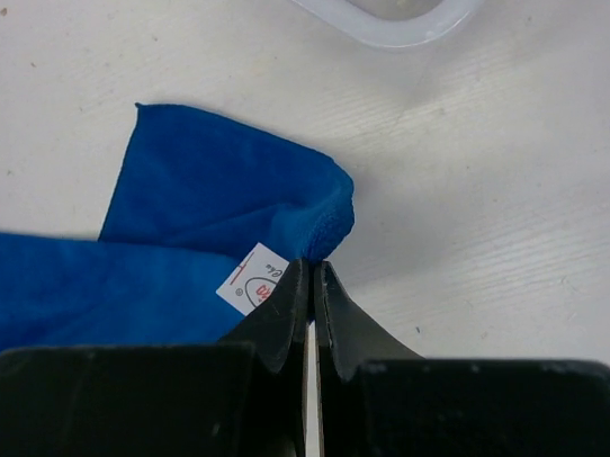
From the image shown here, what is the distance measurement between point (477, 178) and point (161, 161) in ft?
0.73

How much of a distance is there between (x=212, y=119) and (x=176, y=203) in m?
0.07

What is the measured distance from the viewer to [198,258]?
0.33 metres

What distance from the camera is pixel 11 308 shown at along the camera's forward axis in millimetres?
377

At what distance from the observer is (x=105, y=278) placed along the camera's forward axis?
0.35 meters

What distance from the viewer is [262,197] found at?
0.32m

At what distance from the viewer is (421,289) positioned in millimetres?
299

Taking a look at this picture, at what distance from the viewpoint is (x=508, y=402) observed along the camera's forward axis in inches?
1.23

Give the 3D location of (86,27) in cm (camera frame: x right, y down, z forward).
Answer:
(-16.4, -15.1, 33.0)

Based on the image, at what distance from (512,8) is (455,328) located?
0.677 feet

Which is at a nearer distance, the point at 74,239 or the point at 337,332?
the point at 337,332

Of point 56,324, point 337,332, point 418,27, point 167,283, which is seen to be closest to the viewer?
point 337,332

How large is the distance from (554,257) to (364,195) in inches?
5.02

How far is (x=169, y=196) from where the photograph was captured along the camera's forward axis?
1.086 feet

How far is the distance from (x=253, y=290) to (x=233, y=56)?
0.17 m

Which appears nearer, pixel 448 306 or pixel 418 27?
pixel 418 27

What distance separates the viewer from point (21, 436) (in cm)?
3.1

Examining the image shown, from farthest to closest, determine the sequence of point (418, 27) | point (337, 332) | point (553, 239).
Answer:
point (553, 239), point (418, 27), point (337, 332)

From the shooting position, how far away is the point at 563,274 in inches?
10.89

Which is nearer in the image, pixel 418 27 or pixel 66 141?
pixel 418 27

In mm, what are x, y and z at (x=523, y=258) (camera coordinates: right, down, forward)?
(141, 19, 281)

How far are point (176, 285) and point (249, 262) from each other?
0.06 meters

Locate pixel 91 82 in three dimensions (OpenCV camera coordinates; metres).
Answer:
(-0.162, -0.111, 0.335)
